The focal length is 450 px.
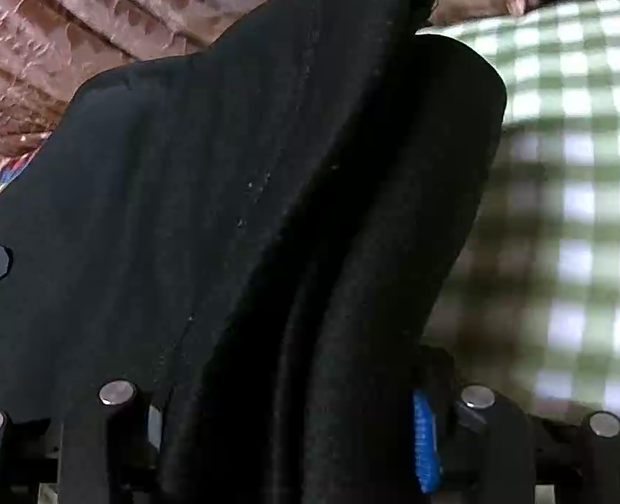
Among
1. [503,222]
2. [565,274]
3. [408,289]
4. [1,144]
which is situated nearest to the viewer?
[408,289]

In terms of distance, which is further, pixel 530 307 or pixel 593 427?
pixel 530 307

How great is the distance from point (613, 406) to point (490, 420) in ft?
0.302

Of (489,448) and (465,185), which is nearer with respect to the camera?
(489,448)

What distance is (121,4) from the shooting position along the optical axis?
0.327 metres

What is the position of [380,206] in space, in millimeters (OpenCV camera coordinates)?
(17, -11, 105)

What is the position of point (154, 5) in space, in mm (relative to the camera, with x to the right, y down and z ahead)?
(-130, -204, 313)

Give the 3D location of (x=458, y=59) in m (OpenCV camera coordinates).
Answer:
(0.047, -0.059, 0.124)

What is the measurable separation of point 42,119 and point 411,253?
80.3 cm

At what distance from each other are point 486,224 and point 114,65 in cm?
43.4

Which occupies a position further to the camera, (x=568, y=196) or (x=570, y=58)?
(x=570, y=58)

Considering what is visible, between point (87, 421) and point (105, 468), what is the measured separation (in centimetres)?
1.4

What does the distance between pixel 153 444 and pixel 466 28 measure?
0.296 metres

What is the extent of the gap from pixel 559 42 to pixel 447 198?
17.9 cm

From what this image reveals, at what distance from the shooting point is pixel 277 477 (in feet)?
0.271

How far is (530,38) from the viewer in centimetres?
22.1

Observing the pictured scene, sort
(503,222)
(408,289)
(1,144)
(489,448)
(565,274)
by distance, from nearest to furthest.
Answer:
(489,448) < (408,289) < (565,274) < (503,222) < (1,144)

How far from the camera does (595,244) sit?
0.507 feet

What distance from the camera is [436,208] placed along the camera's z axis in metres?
0.108

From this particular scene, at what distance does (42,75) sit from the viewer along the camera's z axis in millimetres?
463

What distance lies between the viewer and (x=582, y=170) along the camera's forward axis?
0.170 meters

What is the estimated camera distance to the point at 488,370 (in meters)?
0.159

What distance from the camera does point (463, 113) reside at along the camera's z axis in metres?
0.117
